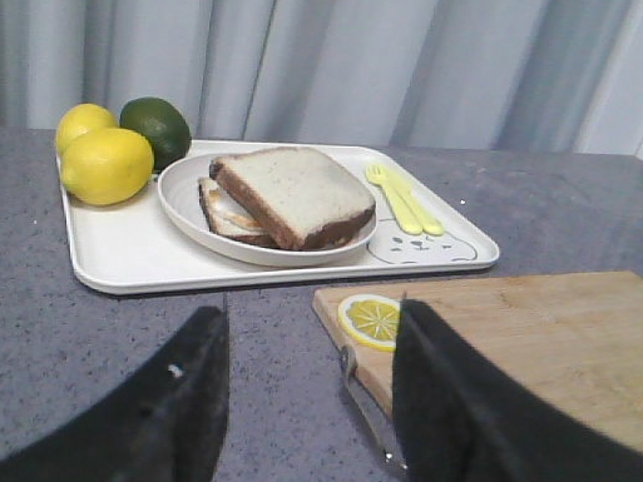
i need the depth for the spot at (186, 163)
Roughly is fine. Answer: 58 cm
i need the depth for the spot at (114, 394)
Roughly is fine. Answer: 8 cm
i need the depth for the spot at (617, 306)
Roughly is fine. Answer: 53 cm
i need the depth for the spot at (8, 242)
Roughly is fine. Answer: 46 cm
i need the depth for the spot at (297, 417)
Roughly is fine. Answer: 37 cm
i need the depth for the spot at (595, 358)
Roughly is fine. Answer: 45 cm
